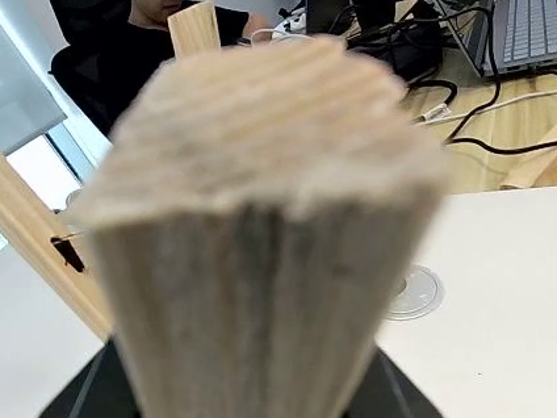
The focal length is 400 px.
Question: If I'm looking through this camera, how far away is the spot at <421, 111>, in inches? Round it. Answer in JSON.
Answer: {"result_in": 22}

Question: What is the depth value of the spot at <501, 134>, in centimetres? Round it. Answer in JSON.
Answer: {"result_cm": 46}

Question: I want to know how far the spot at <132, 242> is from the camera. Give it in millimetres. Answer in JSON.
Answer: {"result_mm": 42}

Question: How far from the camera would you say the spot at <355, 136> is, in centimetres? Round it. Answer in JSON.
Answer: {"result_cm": 5}

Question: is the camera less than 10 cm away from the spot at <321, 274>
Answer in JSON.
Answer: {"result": true}

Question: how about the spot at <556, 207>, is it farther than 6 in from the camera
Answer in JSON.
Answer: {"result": true}

